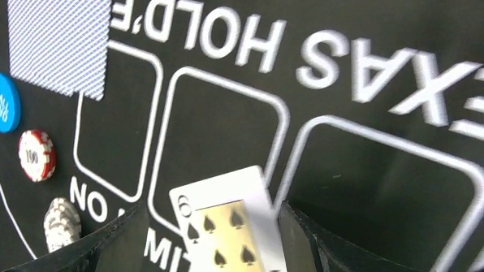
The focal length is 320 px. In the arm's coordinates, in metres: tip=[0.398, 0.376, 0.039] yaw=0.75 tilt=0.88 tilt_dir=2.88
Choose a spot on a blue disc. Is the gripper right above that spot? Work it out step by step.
Blue disc: pixel (1, 94)
Going straight down, the gripper lands at: (236, 203)
Gap right in the image ≈ -0.227 m
Gap up in the image ≈ 0.068 m
Image right, in the arm's axes = (cos(yaw), sin(yaw)) = (cos(0.75), sin(0.75)) = (0.732, 0.682)
Image up, in the arm's axes = (-sin(yaw), cos(yaw)) = (-0.682, 0.732)
Move = gap right * image right + gap up * image up = -0.227 * (0.732, 0.682) + 0.068 * (-0.682, 0.732) = (-0.213, -0.105) m
New position = tip + move = (0.398, 0.376) + (-0.213, -0.105) = (0.185, 0.271) m
Distance to move = sqrt((-0.213)^2 + (-0.105)^2) = 0.237 m
Lined up (within 0.02 m)? 0.237 >= 0.02, so no
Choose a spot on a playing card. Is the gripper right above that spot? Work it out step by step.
Playing card: pixel (225, 214)
Going straight down, the gripper lands at: (236, 203)
Gap right in the image ≈ -0.008 m
Gap up in the image ≈ -0.007 m
Image right, in the arm's axes = (cos(yaw), sin(yaw)) = (cos(0.75), sin(0.75)) = (0.732, 0.682)
Image up, in the arm's axes = (-sin(yaw), cos(yaw)) = (-0.682, 0.732)
Move = gap right * image right + gap up * image up = -0.008 * (0.732, 0.682) + (-0.007) * (-0.682, 0.732) = (-0.001, -0.011) m
New position = tip + move = (0.398, 0.376) + (-0.001, -0.011) = (0.397, 0.365) m
Distance to move = sqrt((-0.001)^2 + (-0.011)^2) = 0.011 m
Lined up (within 0.02 m)? 0.011 < 0.02, so yes
